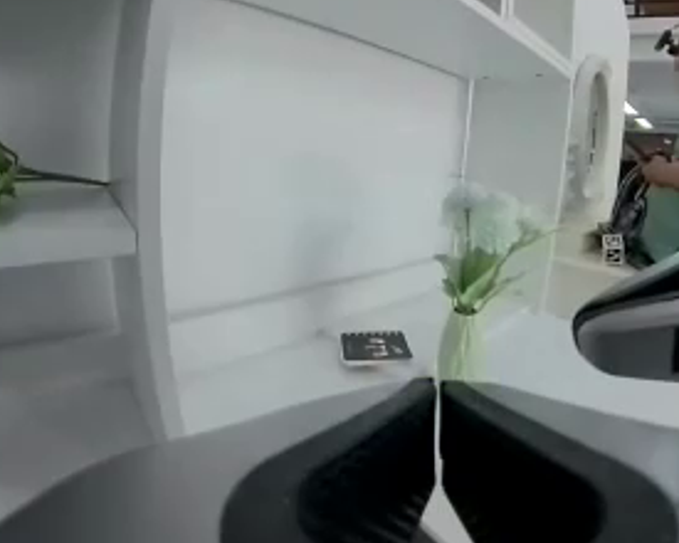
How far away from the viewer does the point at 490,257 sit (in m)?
0.41

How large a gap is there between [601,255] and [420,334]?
92.9 centimetres

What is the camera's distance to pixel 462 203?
422 millimetres

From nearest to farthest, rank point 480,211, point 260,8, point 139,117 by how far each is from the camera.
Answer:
1. point 139,117
2. point 480,211
3. point 260,8

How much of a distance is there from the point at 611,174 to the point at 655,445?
6.854 feet

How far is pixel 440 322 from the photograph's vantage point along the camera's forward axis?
0.69 m

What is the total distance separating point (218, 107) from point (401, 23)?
0.28 m

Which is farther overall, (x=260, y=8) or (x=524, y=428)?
(x=260, y=8)

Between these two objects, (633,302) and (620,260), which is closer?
(633,302)

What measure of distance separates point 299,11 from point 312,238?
351mm

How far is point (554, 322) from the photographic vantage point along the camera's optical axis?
27.74 inches

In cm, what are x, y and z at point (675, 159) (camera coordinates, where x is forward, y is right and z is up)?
(85.0, 106.6, 32.6)

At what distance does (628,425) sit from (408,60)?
0.72 meters

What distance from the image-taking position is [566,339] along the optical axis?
63.1cm

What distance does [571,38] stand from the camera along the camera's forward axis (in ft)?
1.76

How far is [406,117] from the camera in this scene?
0.68m

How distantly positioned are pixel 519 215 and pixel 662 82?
450.6cm

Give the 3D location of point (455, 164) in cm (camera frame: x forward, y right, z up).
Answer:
(81.2, 26.5, 24.8)

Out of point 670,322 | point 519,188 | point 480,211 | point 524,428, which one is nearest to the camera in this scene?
point 524,428

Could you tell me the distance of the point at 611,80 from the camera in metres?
1.31

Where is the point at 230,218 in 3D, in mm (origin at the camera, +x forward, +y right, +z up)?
(532, -154, 71)

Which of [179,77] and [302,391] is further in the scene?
[302,391]

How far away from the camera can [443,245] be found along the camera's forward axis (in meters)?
0.86
